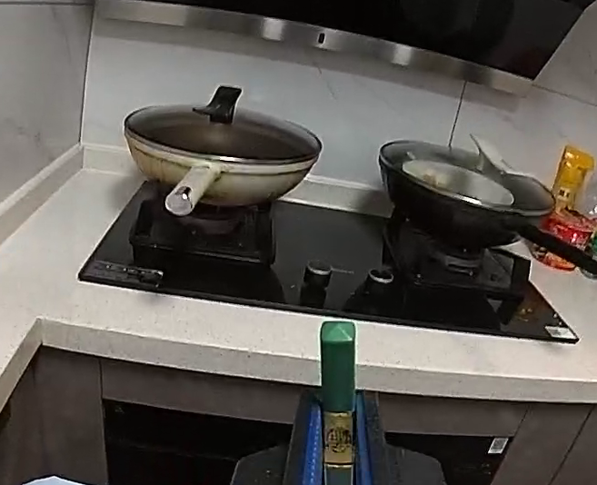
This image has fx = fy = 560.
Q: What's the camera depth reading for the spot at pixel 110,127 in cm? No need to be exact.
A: About 113 cm
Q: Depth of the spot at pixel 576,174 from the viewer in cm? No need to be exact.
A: About 116 cm
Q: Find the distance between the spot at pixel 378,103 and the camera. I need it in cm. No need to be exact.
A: About 113 cm
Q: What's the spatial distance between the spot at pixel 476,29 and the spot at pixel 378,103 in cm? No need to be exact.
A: About 26 cm
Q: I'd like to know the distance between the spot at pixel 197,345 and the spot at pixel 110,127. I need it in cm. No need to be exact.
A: About 67 cm
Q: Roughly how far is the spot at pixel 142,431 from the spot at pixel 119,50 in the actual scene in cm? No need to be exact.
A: About 76 cm
